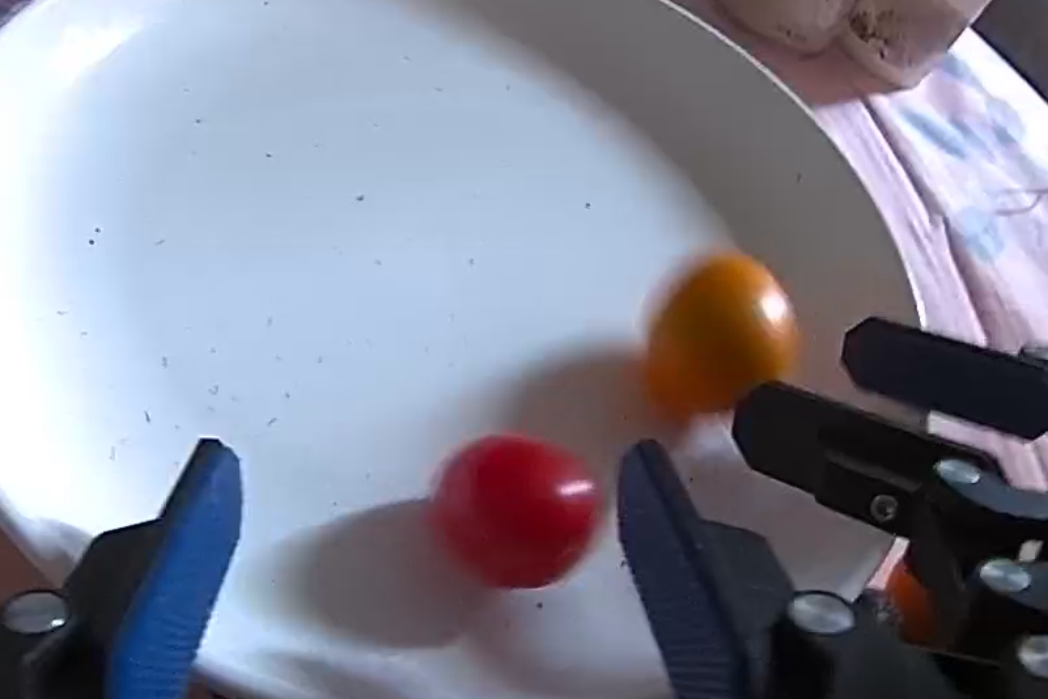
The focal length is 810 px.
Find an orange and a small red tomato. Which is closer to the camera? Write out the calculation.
Orange: at (725, 333), depth ≈ 16.8 cm
Small red tomato: at (514, 504), depth ≈ 13.4 cm
Compare the depths: 13.4 < 16.8
Closer: small red tomato
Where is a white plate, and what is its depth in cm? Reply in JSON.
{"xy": [340, 197], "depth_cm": 21.2}
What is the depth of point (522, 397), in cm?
18.2
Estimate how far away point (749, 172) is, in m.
0.244
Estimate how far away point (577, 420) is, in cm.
18.0
